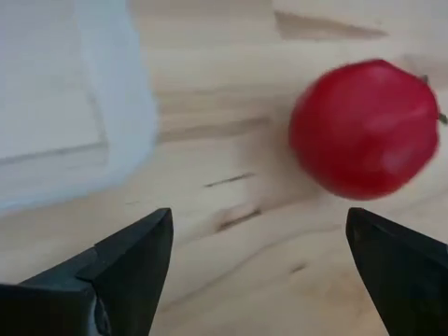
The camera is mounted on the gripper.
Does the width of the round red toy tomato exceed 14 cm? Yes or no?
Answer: no
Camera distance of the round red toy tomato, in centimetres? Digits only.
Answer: 12.8
